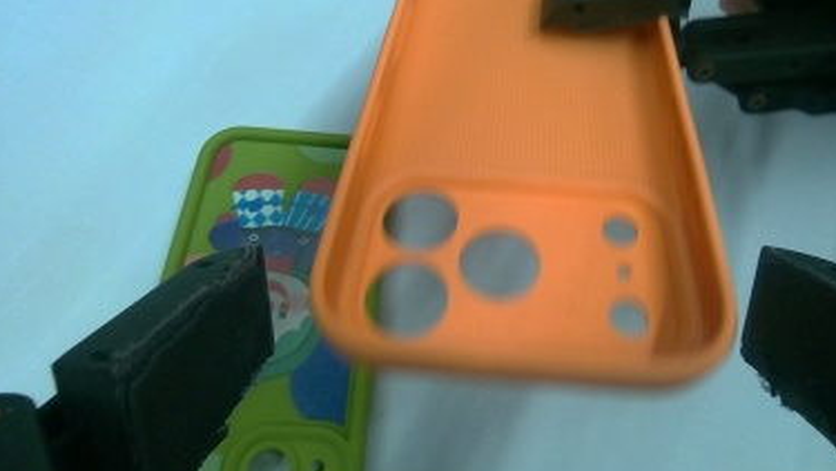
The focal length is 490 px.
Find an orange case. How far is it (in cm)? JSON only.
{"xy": [527, 123], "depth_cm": 12.0}
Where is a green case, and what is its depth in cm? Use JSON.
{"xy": [290, 449], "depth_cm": 14.9}
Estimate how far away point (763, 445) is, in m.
0.178
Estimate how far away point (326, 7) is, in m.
0.243
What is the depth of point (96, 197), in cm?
18.9
